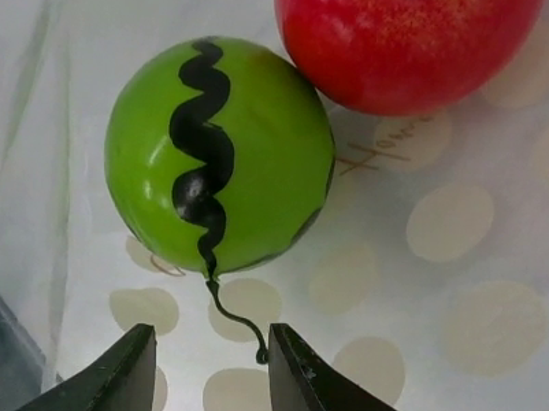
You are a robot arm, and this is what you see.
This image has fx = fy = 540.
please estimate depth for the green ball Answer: The green ball sits about 15.1 cm away.
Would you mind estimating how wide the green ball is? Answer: 7.2 cm wide.
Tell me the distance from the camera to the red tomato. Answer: 13.9 cm, roughly.
